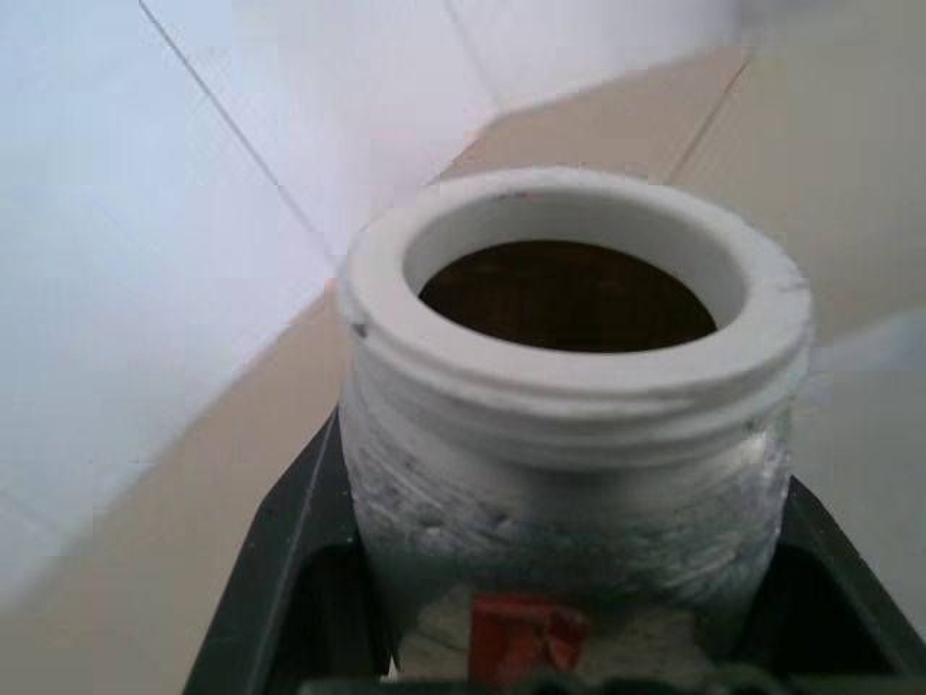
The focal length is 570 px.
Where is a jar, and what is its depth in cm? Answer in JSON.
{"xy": [609, 484], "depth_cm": 5.0}
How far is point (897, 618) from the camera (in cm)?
5.5
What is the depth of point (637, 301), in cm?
6.8
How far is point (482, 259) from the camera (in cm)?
6.7
